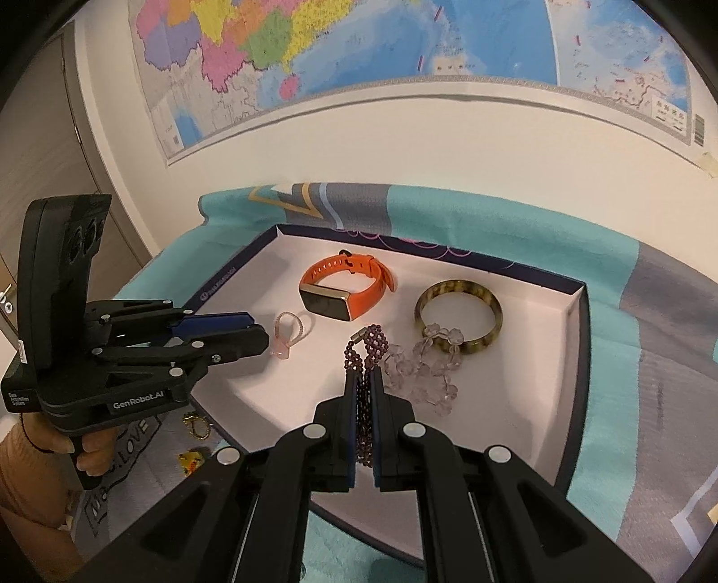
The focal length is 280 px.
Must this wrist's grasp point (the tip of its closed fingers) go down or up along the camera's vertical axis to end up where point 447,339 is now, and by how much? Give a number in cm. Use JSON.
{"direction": "up", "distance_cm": 1.9}

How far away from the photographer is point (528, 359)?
0.494ft

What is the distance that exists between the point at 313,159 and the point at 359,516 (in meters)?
0.354

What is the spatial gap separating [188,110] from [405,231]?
469 mm

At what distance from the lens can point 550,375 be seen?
13.9cm

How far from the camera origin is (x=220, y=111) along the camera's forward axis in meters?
0.306

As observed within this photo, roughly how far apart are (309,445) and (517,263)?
0.569 feet

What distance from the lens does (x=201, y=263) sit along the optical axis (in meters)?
0.332

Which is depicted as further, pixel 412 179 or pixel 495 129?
pixel 412 179

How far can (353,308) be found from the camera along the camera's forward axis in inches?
7.62

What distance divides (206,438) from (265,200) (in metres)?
0.330

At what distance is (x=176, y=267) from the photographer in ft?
1.144

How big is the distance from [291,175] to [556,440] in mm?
398

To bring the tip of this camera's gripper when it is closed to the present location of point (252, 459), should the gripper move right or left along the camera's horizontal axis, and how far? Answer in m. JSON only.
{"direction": "left", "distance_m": 0.033}

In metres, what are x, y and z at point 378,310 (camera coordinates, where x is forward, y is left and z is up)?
(0.204, -0.013, 0.000)

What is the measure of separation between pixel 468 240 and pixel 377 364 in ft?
0.566

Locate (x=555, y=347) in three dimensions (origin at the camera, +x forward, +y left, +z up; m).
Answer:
(0.150, -0.131, -0.025)

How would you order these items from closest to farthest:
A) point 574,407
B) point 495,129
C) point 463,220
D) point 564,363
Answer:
point 574,407 → point 564,363 → point 495,129 → point 463,220

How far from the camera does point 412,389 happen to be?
0.505 feet

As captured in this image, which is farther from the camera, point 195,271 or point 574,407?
point 195,271

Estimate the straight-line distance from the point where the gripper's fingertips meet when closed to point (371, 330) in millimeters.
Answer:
29

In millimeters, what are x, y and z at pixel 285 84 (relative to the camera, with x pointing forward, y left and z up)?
(233, 88, 265)

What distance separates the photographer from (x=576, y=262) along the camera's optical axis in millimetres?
186

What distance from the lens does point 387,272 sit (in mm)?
206

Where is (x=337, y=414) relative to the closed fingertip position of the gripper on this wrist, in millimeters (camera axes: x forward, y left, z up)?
(-39, 9, 1)

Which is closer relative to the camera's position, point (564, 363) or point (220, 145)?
point (564, 363)

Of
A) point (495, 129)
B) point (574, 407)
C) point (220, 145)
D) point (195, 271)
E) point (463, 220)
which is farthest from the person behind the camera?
point (220, 145)
